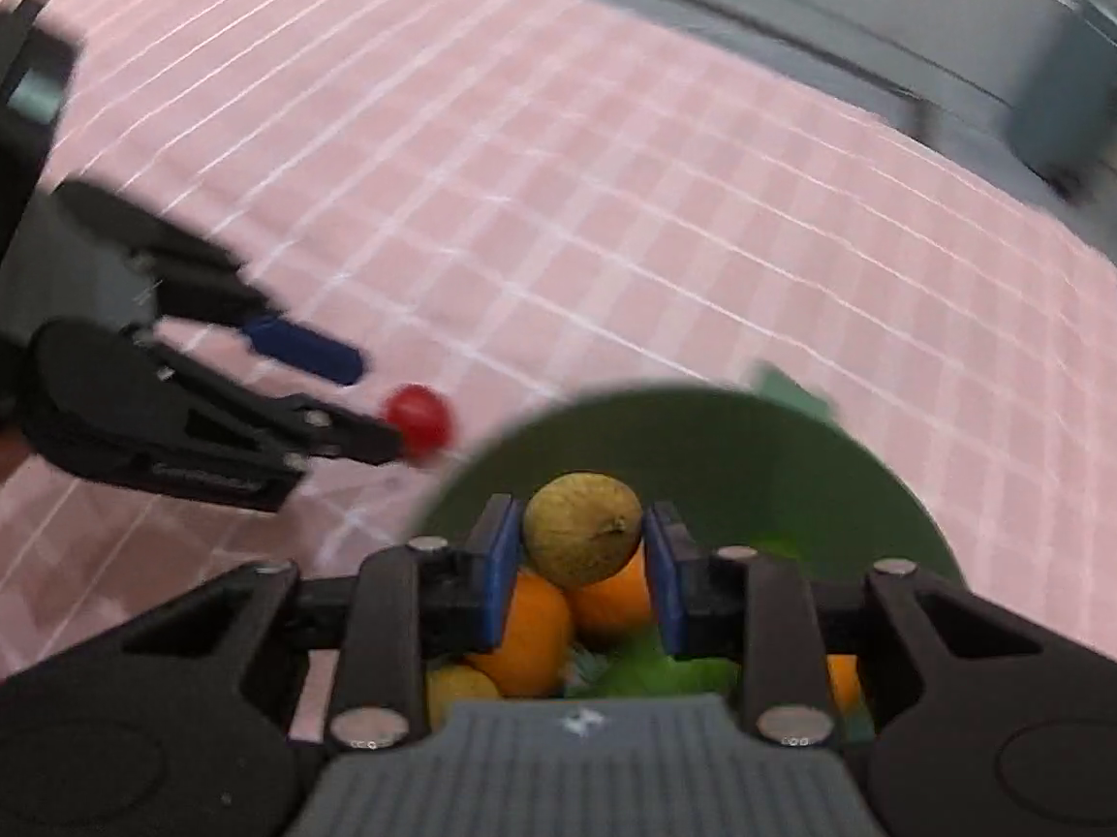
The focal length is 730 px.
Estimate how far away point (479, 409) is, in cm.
32.0
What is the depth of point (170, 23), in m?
0.461
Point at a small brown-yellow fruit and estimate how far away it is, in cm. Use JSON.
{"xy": [581, 529], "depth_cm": 14.1}
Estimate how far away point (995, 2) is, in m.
1.267
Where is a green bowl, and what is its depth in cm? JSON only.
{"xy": [875, 484], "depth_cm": 23.9}
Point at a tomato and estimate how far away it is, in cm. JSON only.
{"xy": [418, 417], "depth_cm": 28.8}
